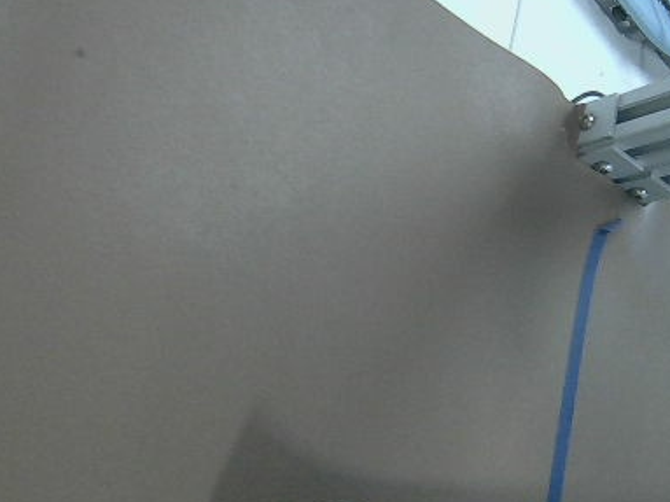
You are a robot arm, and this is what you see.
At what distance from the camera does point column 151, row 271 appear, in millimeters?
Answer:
about 290 mm
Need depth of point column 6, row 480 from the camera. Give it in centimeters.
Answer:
about 25.1 cm
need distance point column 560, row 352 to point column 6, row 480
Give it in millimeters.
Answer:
about 272 mm
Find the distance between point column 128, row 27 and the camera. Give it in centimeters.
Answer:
about 29.9 cm
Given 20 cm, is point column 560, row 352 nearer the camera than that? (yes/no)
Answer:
no
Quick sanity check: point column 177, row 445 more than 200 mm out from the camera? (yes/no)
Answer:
yes
